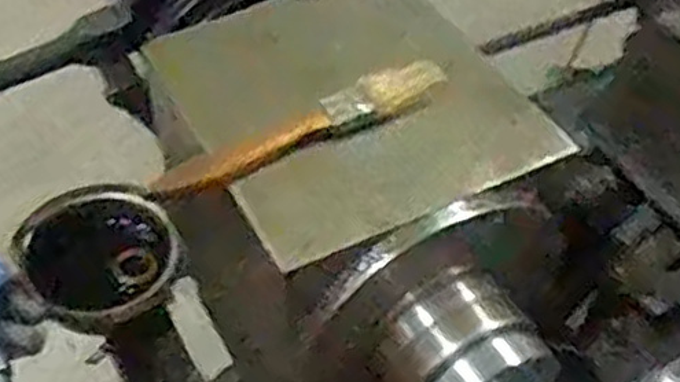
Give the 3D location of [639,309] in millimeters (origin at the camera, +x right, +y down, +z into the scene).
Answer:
(206, 82, 616)

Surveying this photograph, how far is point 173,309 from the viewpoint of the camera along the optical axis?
71.4cm

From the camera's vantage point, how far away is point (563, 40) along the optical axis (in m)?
0.735

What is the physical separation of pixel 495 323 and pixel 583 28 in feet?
1.339

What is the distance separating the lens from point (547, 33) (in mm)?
736

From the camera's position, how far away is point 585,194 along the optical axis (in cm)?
67.5

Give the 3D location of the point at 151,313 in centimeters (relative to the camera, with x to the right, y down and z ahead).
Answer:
(-15.1, 9.9, 71.1)

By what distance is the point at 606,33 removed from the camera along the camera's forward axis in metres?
0.741

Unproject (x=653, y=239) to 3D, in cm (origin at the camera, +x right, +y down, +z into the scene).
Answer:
(21.9, 3.4, 62.7)

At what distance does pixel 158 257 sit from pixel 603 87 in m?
0.368

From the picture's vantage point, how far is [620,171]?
0.667 meters

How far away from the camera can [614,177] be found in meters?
0.669

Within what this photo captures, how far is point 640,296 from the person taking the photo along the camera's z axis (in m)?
0.616

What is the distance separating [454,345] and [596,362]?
0.255m

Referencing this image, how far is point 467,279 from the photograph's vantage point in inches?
16.54

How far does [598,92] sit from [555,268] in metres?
0.139
